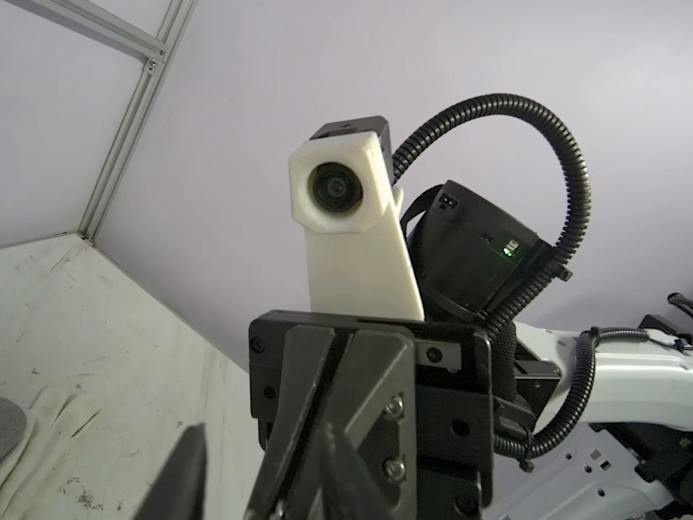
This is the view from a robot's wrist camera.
Range to pixel (x=51, y=356)? Roughly 46 centimetres.
Estimate the camera's range to pixel (x=596, y=152). Roughly 65 centimetres.
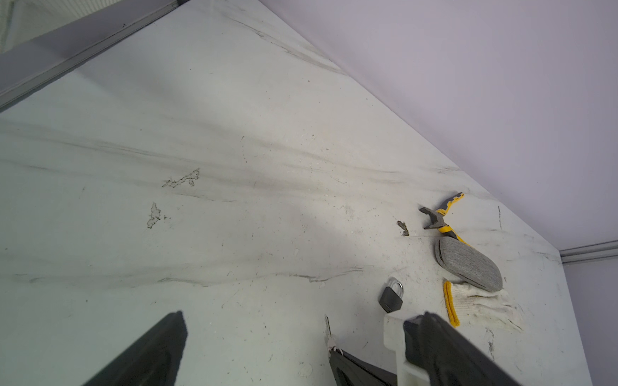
Range to pixel (x=156, y=146)? Roughly 30 centimetres.
Estimate the camera's range to pixel (x=28, y=227). Roughly 22 centimetres.
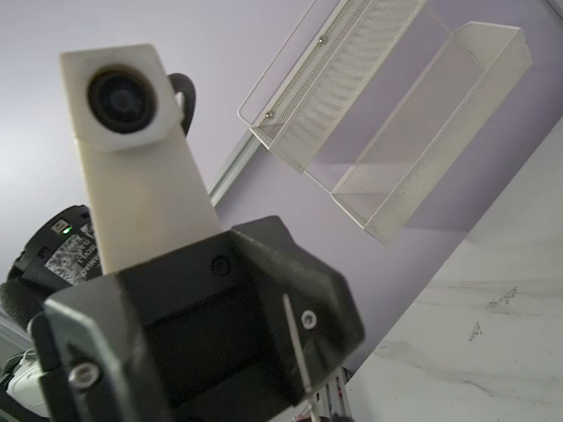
Range to pixel (x=428, y=97)? Roughly 60 centimetres.
Estimate the camera's range to pixel (x=494, y=133). Roughly 63 centimetres.
